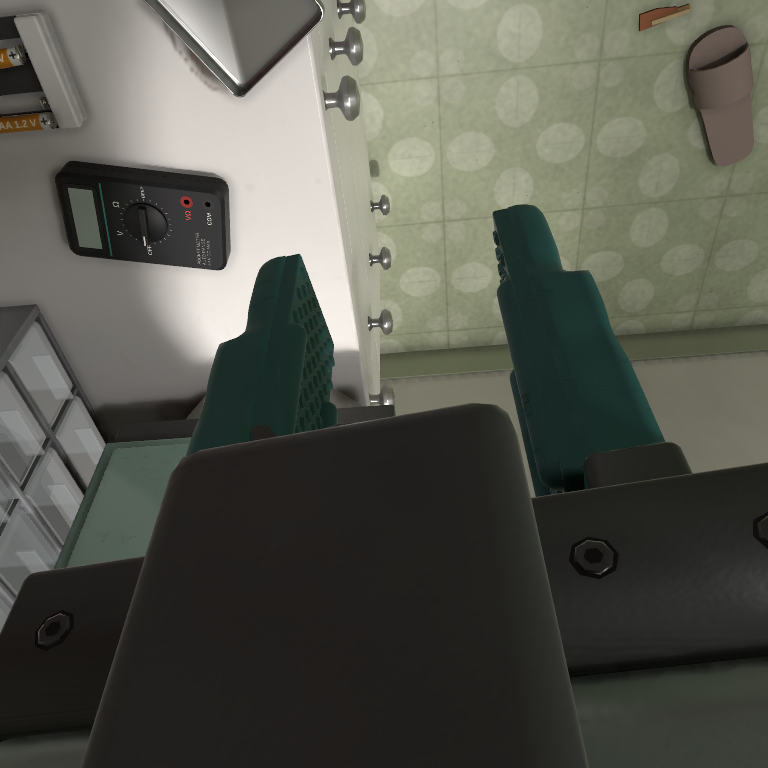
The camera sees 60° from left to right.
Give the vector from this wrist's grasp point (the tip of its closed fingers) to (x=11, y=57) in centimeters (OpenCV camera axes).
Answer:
(-23.6, -17.8, 25.3)

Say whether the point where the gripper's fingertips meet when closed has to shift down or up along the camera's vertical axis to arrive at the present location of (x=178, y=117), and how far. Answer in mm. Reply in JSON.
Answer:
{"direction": "up", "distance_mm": 161}

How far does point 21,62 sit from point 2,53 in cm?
1.1

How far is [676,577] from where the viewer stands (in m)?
0.06

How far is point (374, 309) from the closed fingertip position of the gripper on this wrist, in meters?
0.87

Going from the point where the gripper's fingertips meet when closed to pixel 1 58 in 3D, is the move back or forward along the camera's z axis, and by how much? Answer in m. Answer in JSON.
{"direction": "forward", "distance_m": 0.253}

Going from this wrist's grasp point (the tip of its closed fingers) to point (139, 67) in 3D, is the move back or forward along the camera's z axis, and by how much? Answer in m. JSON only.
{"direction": "forward", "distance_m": 0.279}

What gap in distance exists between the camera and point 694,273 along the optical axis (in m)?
1.41

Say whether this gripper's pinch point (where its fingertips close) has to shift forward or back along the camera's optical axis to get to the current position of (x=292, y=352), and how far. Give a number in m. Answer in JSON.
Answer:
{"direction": "back", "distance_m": 0.033}

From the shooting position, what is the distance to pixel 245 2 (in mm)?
410

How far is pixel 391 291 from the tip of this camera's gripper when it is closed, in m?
1.29

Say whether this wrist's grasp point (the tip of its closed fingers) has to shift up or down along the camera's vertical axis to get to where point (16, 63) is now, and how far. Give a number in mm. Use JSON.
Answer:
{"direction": "up", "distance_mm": 176}

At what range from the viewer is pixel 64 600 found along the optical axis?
79mm

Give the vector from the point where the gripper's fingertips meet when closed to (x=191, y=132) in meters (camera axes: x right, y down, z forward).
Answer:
(-0.141, -0.153, 0.308)

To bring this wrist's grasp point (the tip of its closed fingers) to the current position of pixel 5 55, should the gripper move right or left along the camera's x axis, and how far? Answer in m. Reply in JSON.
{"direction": "left", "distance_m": 0.240}

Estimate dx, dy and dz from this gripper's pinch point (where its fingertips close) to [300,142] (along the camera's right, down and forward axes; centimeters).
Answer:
(-6.5, -14.8, 31.3)

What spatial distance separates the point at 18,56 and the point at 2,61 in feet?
0.04

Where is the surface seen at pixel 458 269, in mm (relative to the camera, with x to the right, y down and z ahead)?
(158, -243, 1400)

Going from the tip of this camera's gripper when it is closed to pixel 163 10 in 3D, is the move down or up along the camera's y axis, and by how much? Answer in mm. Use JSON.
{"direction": "up", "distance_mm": 208}
